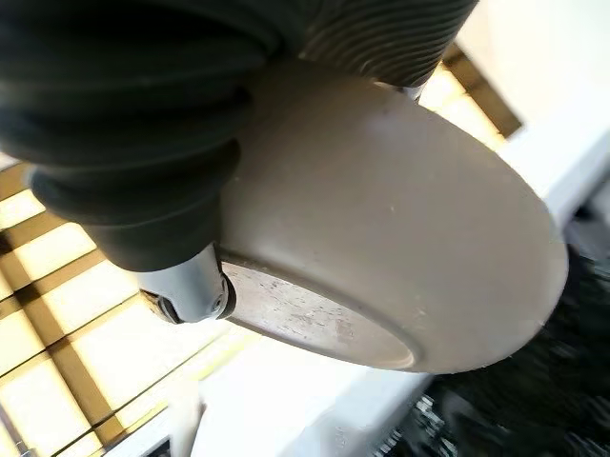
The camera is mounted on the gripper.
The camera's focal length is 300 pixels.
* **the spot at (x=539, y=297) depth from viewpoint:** 0.088 metres
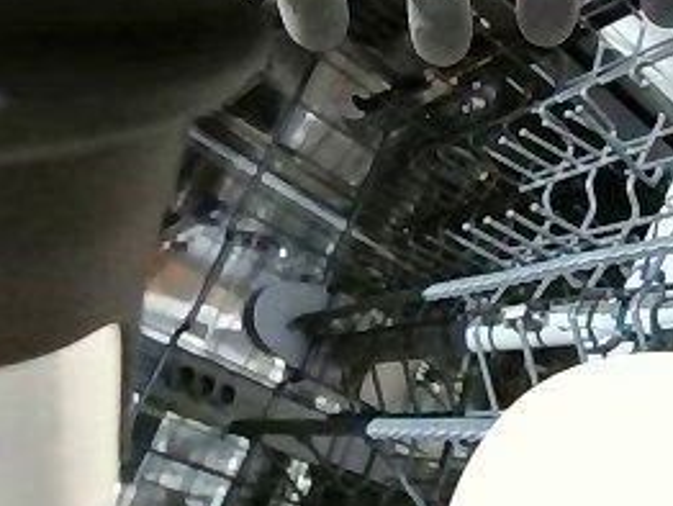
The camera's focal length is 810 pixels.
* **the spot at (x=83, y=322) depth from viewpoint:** 0.076 metres
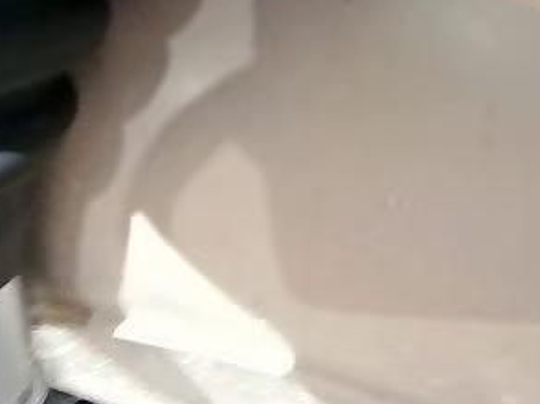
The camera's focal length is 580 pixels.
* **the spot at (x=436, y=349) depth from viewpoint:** 0.098 metres
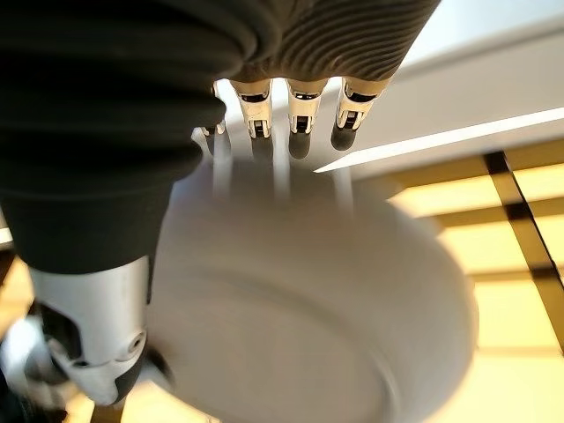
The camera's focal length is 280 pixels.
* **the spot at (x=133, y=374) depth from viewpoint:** 0.097 metres
